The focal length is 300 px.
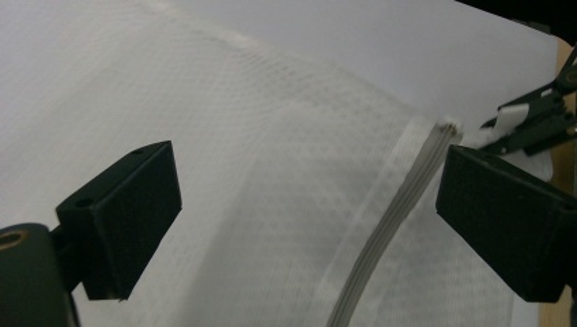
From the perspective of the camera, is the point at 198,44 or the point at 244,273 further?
the point at 198,44

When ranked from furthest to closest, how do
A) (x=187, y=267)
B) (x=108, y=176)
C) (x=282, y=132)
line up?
1. (x=282, y=132)
2. (x=187, y=267)
3. (x=108, y=176)

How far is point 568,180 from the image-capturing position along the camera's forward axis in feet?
0.692

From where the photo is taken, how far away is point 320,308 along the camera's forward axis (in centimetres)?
15.9

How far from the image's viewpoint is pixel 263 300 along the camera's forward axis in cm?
15.9

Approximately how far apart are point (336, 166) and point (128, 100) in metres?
0.160

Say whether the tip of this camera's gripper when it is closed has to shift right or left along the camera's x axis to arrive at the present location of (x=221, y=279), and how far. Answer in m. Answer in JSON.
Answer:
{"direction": "left", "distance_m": 0.047}

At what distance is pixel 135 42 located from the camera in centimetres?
24.1

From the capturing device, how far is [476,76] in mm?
244

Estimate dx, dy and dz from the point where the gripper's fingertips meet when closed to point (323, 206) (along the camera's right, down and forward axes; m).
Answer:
(0.012, 0.021, 0.075)

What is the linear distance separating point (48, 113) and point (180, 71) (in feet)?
0.314

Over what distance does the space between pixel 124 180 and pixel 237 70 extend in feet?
0.581

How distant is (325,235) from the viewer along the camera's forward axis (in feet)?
0.587

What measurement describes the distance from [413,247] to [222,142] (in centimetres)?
14.0

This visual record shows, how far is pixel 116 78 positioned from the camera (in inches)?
8.88

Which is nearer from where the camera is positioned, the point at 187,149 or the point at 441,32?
the point at 187,149

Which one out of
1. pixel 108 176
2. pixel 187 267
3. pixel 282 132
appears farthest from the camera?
pixel 282 132

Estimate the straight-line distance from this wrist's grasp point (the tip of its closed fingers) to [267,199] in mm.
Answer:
78

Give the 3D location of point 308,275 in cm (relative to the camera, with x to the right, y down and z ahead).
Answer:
(1.2, 6.4, 16.7)

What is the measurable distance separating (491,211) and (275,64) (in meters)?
0.194

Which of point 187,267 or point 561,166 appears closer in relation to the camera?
point 187,267

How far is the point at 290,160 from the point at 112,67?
16.1 centimetres

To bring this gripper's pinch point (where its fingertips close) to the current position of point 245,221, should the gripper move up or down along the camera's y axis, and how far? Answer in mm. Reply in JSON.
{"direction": "down", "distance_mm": 28}

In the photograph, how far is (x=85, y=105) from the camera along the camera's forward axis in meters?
0.212

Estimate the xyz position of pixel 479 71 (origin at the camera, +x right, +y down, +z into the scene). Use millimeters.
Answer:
(162, -77, 246)

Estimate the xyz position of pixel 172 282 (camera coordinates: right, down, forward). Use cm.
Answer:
(-6.2, 6.4, 15.8)

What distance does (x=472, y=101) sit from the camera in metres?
0.234
